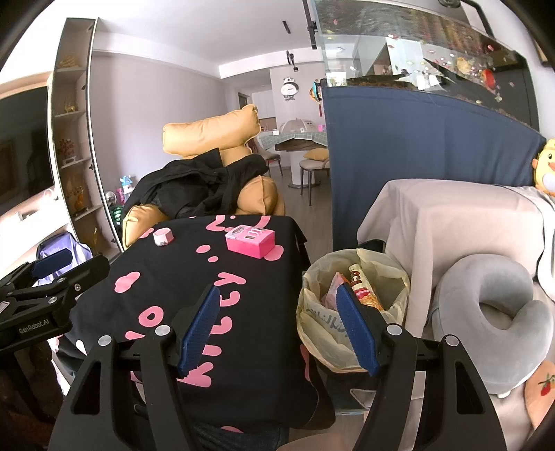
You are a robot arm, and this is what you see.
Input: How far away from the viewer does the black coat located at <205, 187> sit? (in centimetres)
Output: 94.1 centimetres, roughly.
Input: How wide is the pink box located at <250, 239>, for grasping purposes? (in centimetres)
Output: Roughly 7.6 centimetres.
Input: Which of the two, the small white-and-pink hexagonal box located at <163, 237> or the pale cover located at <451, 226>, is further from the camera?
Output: The small white-and-pink hexagonal box is further.
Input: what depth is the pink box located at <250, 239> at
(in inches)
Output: It's about 20.4 inches away.
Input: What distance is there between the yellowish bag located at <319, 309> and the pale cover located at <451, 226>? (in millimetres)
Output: About 295 millimetres.
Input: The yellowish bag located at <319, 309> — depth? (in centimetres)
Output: It's roughly 33.6 centimetres from the lens.
